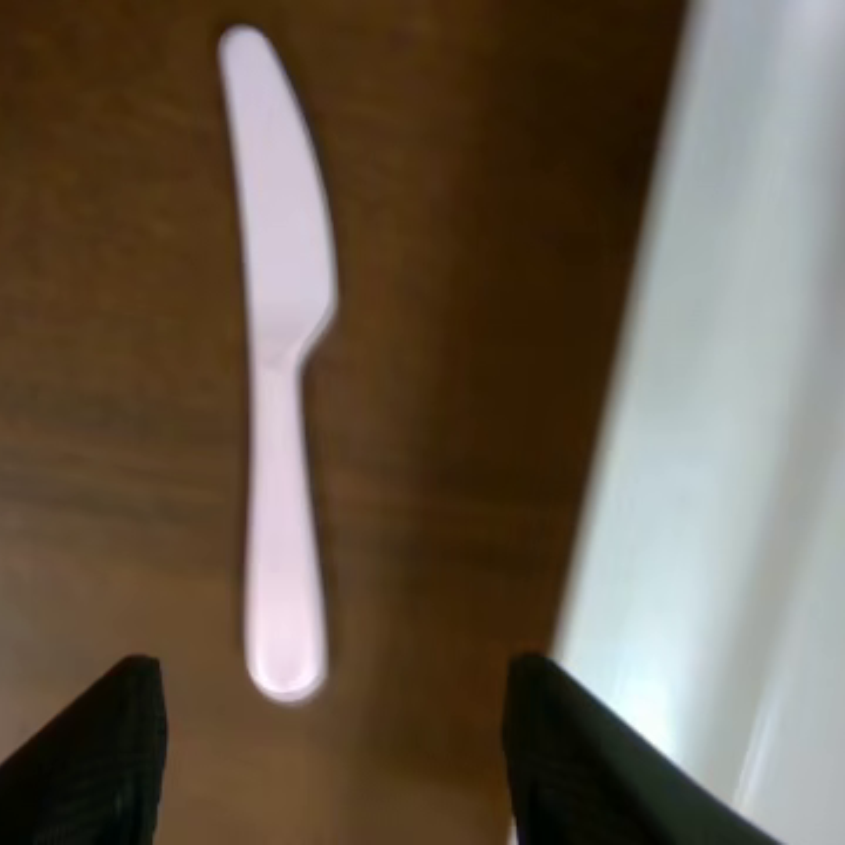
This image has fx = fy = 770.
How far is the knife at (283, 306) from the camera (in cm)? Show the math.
Actual size ≈ 17.6 cm
Opposite edges: (272, 46), (300, 700)
Size in pixels = √((300 − 272)² + (700 − 46)²) = 655 px
Distance = focal length × actual size / size in pixels = 770 × 17.6 / 655 = 20.7 cm
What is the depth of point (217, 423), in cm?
20.7
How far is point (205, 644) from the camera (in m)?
0.217
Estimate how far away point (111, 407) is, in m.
0.206
